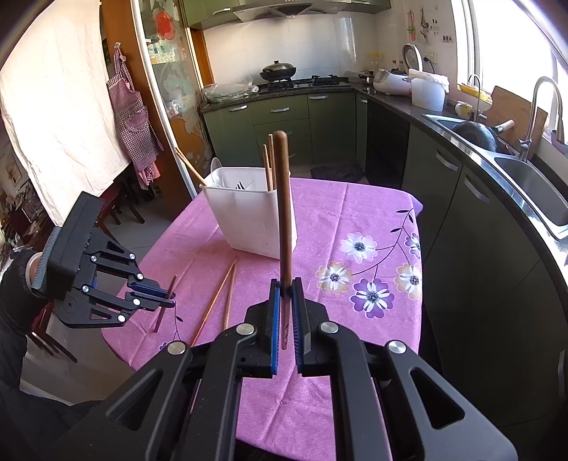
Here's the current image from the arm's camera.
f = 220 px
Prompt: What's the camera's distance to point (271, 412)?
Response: About 21.9 cm.

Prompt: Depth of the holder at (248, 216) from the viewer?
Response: 33.9 cm, roughly.

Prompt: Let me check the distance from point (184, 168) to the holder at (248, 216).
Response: Best guess: 123.2 cm.

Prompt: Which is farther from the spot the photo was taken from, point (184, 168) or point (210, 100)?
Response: Point (210, 100) is the more distant one.

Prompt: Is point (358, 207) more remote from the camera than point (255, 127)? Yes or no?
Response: no

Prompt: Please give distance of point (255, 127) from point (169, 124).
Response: Roughly 75.6 cm.

